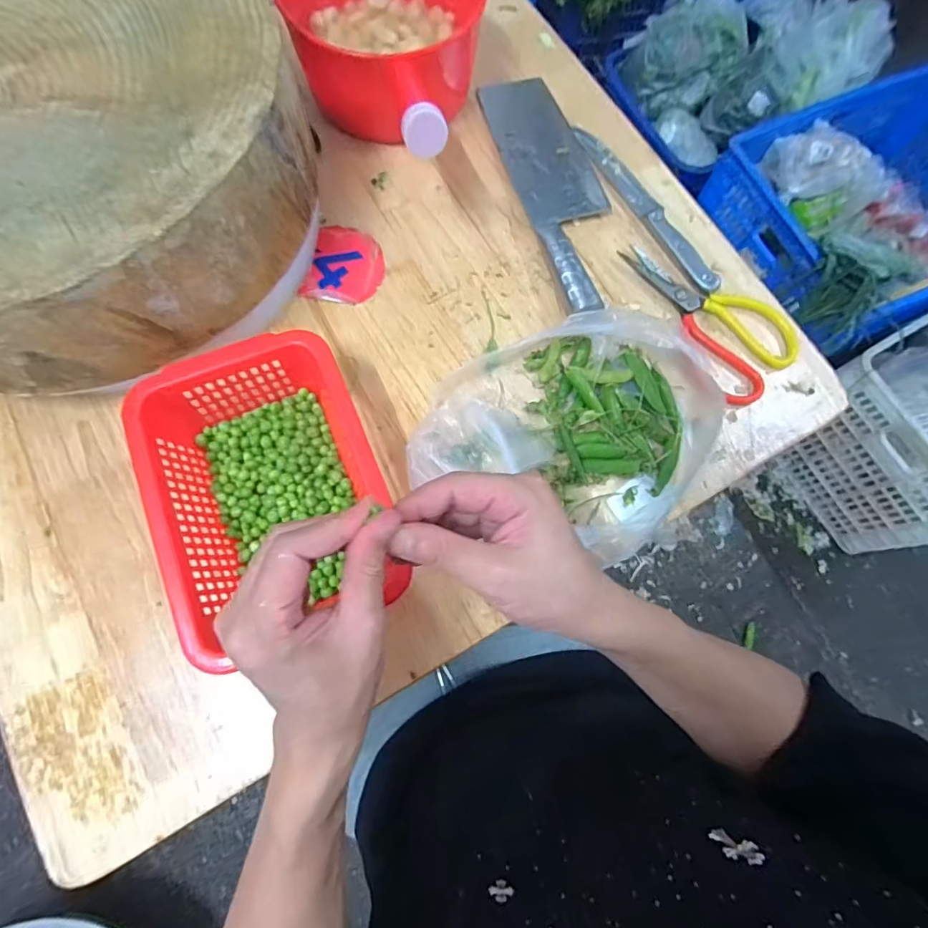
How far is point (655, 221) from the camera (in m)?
0.52
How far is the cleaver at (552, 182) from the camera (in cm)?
52.8
